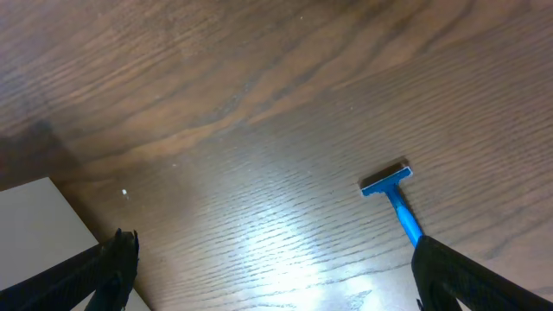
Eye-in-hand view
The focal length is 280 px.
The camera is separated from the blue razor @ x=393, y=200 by 0.220 meters.
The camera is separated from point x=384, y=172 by 0.231 meters.
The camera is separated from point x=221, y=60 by 0.230 meters.
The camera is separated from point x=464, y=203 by 0.227 meters.
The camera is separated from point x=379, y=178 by 0.233 meters.
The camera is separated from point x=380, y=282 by 0.253 meters.
